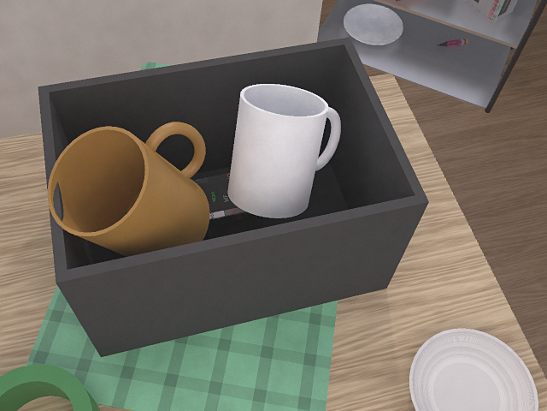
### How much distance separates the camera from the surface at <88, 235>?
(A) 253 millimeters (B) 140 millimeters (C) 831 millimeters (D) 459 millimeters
D

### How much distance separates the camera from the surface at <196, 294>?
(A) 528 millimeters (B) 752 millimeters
A

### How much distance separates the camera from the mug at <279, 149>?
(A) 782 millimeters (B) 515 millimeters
B

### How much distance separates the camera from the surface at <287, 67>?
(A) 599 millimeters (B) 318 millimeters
A

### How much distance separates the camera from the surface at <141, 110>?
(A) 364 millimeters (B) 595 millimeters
B

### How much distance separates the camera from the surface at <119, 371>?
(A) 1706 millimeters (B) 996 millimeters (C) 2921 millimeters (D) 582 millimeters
D

